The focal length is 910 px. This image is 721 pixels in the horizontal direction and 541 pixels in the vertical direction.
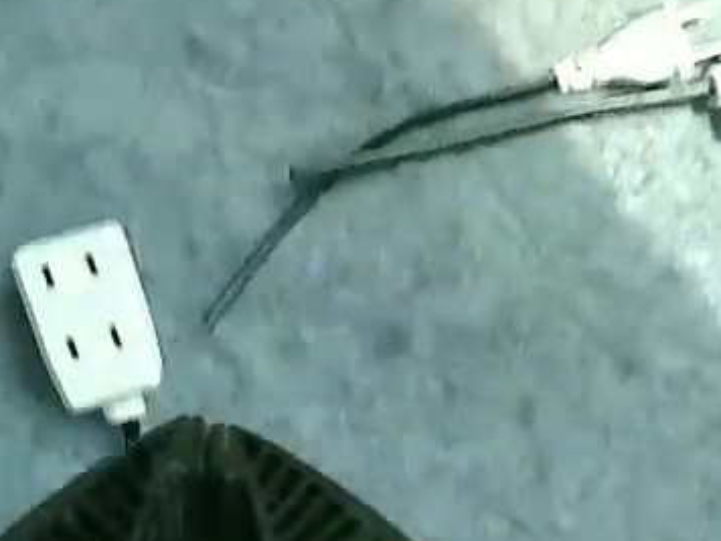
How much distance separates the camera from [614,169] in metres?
0.28

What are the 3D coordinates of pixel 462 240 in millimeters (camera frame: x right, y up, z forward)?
(30, 9, 275)

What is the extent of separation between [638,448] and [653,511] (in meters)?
0.02

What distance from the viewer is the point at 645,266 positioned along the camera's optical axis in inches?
11.35

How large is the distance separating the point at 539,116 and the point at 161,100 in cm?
11.1

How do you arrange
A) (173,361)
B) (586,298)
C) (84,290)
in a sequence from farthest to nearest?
(586,298) → (173,361) → (84,290)

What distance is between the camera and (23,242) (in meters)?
0.25

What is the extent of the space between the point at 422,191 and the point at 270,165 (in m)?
0.05

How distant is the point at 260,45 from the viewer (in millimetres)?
260

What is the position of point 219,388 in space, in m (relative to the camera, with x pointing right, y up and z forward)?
(-0.041, -0.034, 0.265)

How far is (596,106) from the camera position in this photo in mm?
280

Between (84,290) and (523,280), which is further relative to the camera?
(523,280)

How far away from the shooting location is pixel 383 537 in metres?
0.10

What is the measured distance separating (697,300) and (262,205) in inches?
5.43

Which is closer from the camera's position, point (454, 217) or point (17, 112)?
point (17, 112)

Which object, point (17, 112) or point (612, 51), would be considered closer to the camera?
point (17, 112)

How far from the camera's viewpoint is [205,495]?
0.12 meters

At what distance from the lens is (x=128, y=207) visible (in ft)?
0.84

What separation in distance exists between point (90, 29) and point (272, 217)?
7.3 centimetres

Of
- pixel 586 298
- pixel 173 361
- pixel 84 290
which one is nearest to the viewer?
pixel 84 290

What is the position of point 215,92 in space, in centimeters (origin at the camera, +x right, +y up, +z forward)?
(-4.1, 5.1, 25.8)

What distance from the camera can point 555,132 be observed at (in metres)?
0.28

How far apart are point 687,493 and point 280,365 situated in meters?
0.14
